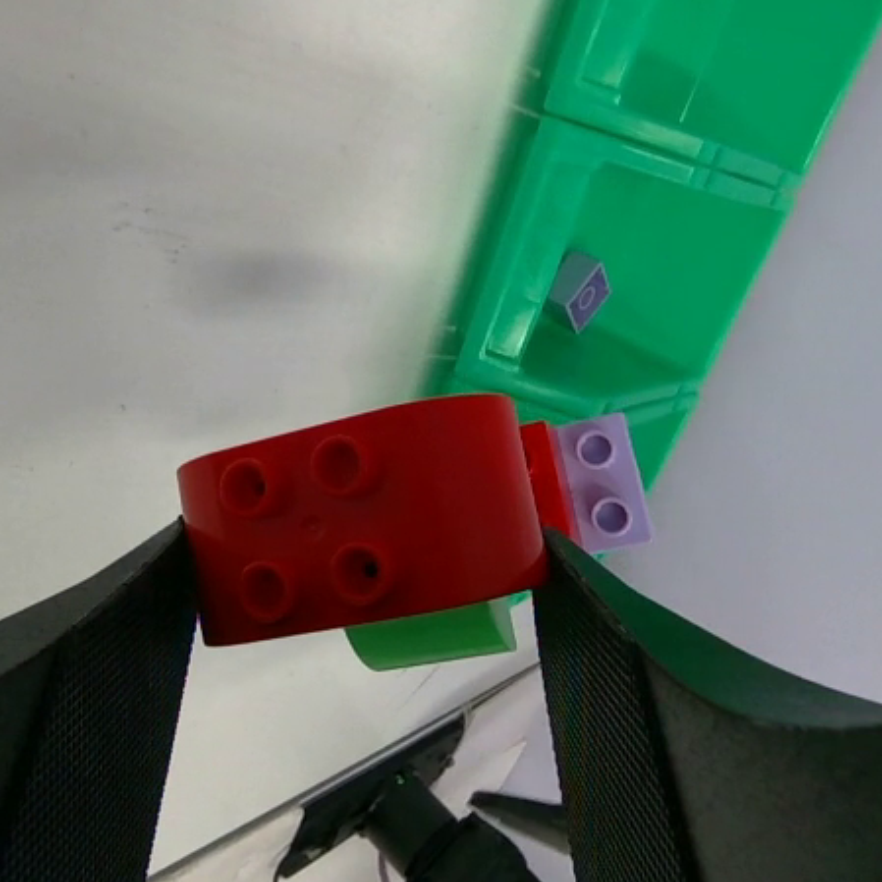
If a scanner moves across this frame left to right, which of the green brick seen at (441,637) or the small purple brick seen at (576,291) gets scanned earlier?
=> the green brick
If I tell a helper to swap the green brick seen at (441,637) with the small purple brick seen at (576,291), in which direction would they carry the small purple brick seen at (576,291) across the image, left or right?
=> left
